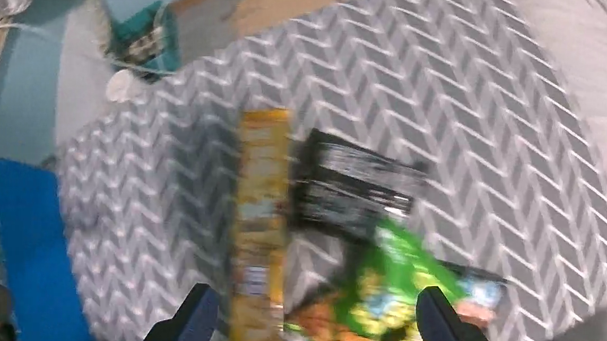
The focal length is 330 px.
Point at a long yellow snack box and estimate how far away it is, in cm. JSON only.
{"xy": [259, 235], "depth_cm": 25.5}
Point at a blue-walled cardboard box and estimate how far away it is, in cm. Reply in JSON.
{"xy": [37, 246], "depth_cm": 27.4}
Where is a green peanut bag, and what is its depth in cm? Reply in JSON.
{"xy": [382, 294], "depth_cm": 19.9}
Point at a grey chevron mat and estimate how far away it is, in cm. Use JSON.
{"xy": [462, 103], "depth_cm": 26.7}
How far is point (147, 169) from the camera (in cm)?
31.6
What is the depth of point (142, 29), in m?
1.113
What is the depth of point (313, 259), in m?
0.275
